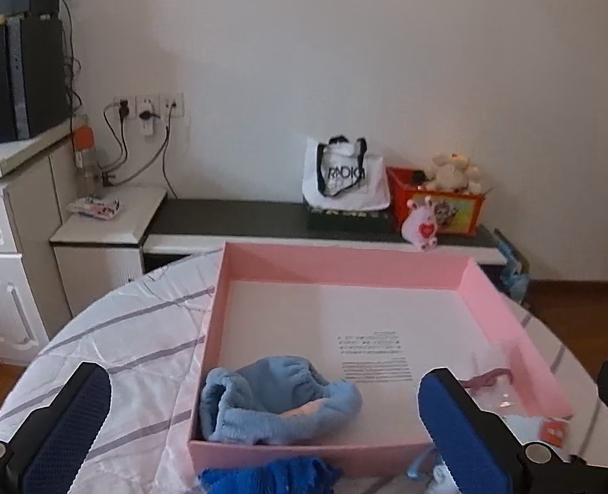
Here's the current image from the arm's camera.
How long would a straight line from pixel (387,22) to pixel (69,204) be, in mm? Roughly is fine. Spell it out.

one thousand one hundred ninety-nine millimetres

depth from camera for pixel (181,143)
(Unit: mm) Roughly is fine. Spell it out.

one thousand two hundred thirty-eight millimetres

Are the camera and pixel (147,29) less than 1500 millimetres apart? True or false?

true

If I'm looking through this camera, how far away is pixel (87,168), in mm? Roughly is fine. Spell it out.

one thousand one hundred six millimetres

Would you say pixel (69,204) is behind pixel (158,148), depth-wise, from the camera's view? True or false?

false

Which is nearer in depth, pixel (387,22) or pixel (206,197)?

pixel (387,22)

